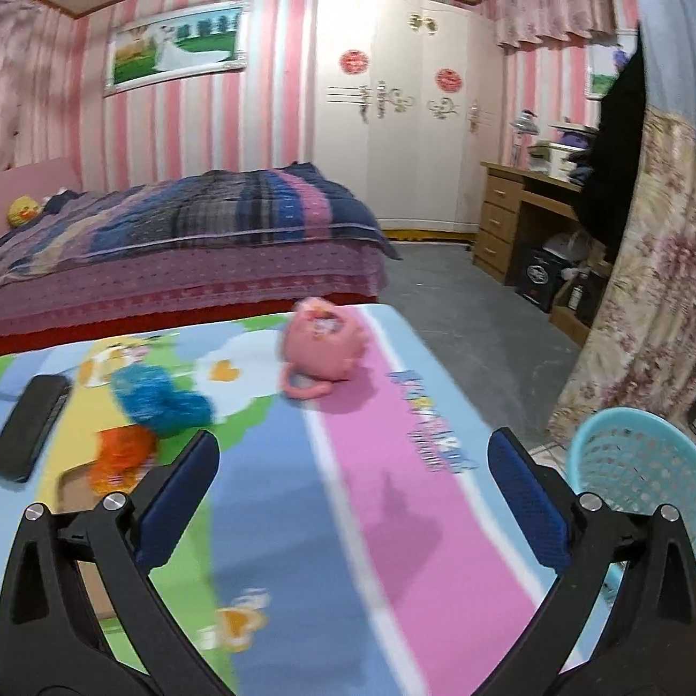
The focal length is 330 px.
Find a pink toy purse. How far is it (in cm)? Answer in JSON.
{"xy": [325, 348], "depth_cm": 31.4}
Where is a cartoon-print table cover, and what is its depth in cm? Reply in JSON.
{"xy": [330, 525], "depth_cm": 21.5}
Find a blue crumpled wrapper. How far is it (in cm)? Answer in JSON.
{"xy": [159, 402], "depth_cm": 24.8}
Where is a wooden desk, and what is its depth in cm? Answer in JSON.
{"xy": [523, 225], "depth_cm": 170.2}
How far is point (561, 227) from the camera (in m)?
1.627
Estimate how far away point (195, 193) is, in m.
1.244
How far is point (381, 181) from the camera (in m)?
2.264
